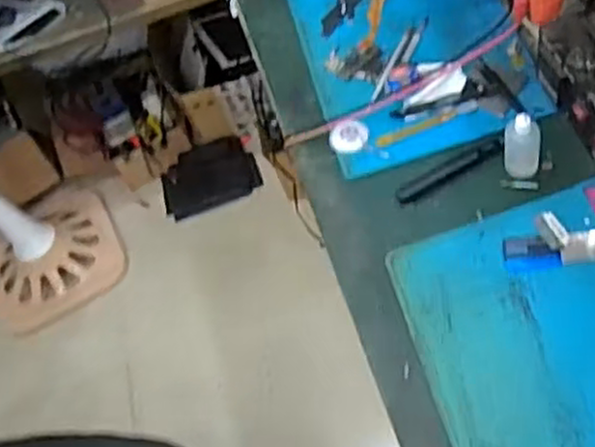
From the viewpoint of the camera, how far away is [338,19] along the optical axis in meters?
0.909

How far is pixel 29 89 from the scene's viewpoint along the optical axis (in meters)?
1.906

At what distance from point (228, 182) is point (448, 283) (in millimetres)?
1112

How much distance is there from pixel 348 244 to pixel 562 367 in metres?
0.233

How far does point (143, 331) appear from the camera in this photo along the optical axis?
1629 millimetres

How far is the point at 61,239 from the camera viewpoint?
67.72 inches

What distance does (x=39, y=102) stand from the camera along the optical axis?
1.904 metres

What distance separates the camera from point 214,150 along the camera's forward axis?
5.865 ft

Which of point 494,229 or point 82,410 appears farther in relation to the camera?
point 82,410

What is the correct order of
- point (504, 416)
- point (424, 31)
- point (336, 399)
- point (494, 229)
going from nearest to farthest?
point (504, 416), point (494, 229), point (424, 31), point (336, 399)

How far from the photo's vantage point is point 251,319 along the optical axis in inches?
63.59

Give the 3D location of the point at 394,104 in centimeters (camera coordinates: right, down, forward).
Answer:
(10.7, -13.1, 79.4)

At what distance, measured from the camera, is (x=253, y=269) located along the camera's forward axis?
165.3 cm

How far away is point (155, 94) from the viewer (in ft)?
5.893

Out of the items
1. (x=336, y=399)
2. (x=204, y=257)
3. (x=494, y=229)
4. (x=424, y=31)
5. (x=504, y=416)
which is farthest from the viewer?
(x=204, y=257)

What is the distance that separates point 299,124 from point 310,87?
56 millimetres

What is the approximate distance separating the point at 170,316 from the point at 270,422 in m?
0.317

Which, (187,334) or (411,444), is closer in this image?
(411,444)

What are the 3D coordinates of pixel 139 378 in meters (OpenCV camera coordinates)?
(-0.314, 0.311, 1.585)

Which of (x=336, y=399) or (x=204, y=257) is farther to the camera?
(x=204, y=257)

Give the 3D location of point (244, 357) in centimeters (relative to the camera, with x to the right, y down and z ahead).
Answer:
(-10.4, 27.6, 159.0)

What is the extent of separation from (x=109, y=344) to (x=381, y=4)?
3.314ft
